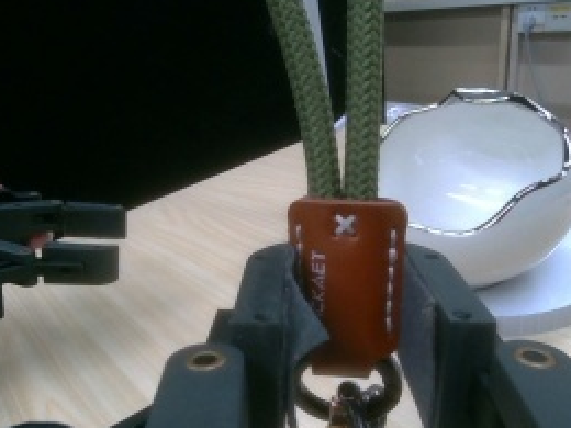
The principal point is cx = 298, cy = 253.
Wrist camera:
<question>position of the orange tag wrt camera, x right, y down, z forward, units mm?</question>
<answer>(8, -4, 80)</answer>
